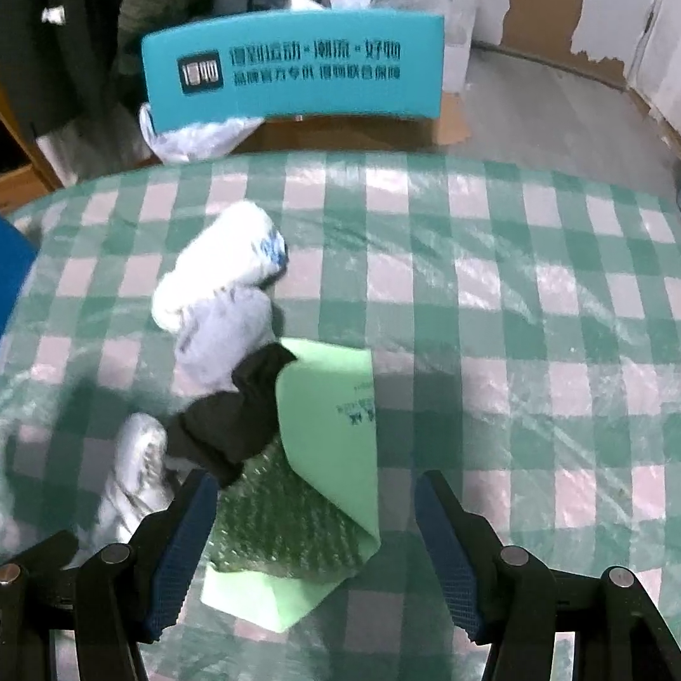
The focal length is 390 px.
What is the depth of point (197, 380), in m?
0.203
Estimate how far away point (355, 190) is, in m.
0.255
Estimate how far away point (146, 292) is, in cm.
25.6
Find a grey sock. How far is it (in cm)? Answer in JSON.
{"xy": [229, 325], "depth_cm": 19.6}
